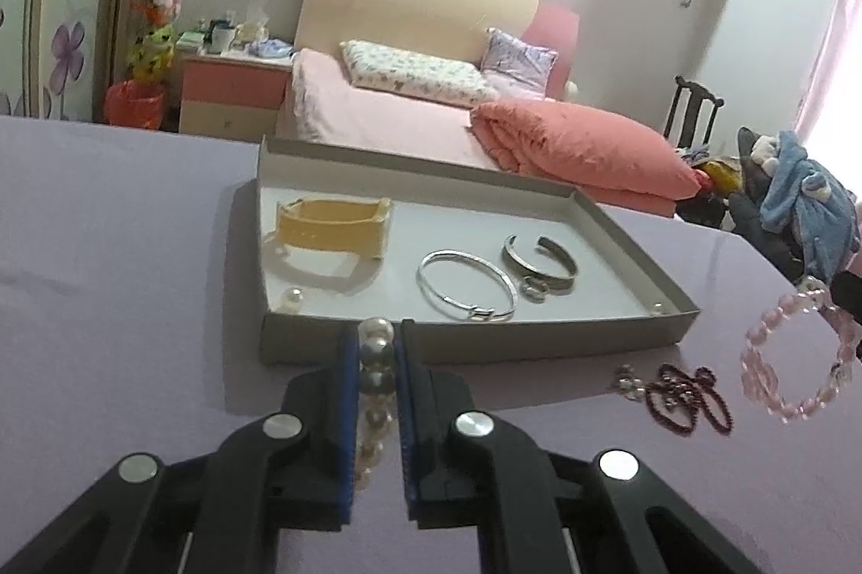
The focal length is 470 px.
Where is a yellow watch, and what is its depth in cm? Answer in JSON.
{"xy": [334, 224], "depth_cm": 28.6}
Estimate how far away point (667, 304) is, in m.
0.33
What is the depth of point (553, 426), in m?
0.22
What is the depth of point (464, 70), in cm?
208.3
